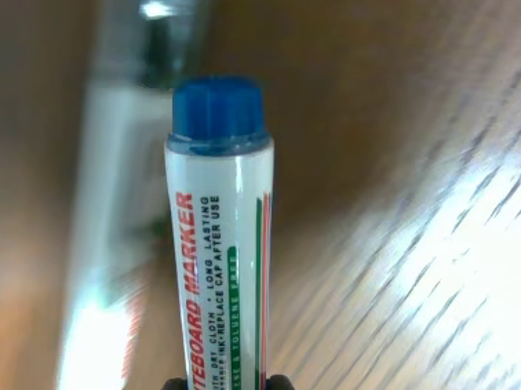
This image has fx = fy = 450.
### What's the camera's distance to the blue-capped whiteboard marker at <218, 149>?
Around 5.8 cm.

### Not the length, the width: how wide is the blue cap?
I'd put it at 1.2 cm.

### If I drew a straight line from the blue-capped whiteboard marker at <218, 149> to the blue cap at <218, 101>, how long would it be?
I'd say 0.6 cm.

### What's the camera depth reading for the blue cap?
Somewhere near 5.7 cm.

